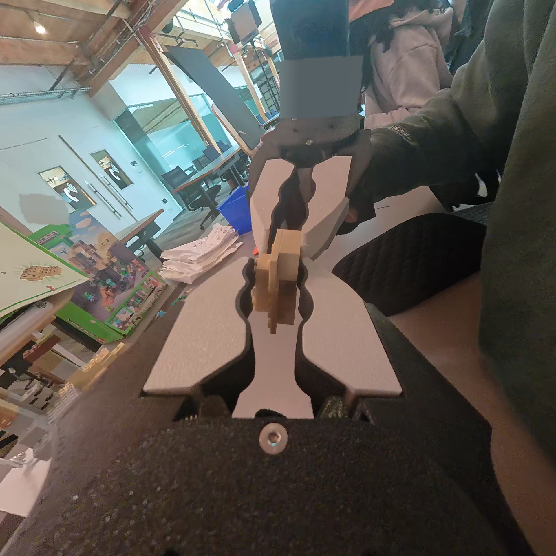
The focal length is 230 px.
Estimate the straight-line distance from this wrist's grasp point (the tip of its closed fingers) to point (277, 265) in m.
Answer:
0.03

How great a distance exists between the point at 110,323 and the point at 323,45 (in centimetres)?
59.9

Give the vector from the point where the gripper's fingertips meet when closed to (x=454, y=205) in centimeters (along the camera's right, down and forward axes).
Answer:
(56.9, -22.3, 60.6)

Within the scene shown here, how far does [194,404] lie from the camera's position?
6.2cm

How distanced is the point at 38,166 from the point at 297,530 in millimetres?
5931

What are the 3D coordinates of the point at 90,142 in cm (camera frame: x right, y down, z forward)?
(-379.5, -275.6, 472.9)

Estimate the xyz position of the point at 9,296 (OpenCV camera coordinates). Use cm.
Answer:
(-36.9, 2.6, 32.0)

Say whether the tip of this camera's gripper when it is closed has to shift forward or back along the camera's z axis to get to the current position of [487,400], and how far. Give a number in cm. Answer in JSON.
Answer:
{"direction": "forward", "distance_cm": 2.8}

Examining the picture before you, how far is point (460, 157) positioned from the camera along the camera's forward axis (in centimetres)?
28.3

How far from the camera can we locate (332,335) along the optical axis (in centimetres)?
7.9

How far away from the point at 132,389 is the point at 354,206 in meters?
0.17

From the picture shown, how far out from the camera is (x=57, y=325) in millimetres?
1094

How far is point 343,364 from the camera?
0.07 meters

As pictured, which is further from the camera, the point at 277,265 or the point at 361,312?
the point at 277,265

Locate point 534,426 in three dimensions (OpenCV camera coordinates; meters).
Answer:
(0.154, 0.089, 0.140)

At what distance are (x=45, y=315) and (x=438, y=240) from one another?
1.868 ft

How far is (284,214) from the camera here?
0.17m

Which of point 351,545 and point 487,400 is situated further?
point 487,400

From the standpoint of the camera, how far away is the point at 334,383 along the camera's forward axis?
0.07 m

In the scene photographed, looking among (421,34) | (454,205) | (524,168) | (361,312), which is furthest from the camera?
(454,205)

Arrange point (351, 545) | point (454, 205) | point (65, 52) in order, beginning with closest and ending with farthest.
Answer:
point (351, 545) → point (454, 205) → point (65, 52)

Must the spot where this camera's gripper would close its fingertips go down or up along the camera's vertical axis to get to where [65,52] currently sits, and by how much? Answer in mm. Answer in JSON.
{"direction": "up", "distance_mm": 3845}

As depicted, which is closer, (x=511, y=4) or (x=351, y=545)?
(x=351, y=545)

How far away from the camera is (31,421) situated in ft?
0.76

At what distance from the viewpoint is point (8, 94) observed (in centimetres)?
343.2

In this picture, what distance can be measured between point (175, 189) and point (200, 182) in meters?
0.38

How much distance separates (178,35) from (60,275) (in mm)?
6844
